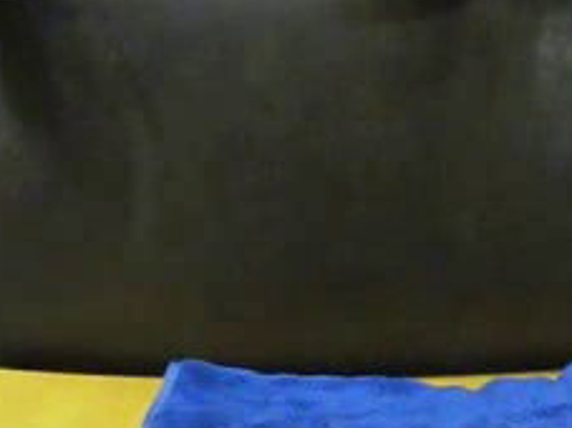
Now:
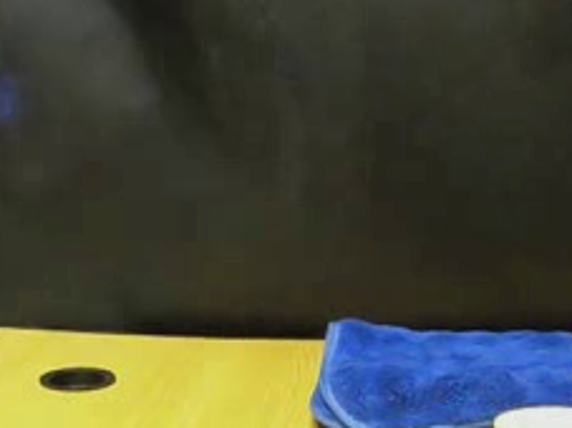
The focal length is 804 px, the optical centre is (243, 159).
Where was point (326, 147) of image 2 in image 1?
[178, 181]
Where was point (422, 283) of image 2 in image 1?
[278, 321]
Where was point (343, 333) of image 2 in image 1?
[182, 374]
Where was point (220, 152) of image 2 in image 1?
[72, 185]
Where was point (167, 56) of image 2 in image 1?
[25, 87]
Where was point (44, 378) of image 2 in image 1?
out of view
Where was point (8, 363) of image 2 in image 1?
out of view
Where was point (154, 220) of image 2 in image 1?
[9, 252]
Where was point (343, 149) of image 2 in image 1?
[195, 183]
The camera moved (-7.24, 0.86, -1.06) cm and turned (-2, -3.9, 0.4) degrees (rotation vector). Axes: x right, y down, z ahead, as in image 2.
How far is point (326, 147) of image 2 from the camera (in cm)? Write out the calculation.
Match in image 1: (178, 181)
Lens distortion: small
With the camera's turn undone = (178, 181) rotated by (2, 3.9, -0.4) degrees = (233, 153)
Shift in x = 233 - 326 = -93 px
Pixels from centre = 233 - 243 = -10 px
Depth = (focal length × move right - pixels from centre × move ahead) / shift = (804 × (-7.24) - (-10) × (-1.06)) / (-93) = (-5820.96 - 10.6) / (-93) = -5831.56 / (-93) = 62.7 cm
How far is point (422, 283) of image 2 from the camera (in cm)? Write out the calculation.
Match in image 1: (278, 321)
Lens distortion: too large to triangulate
Depth by eye ≈ 62.3 cm
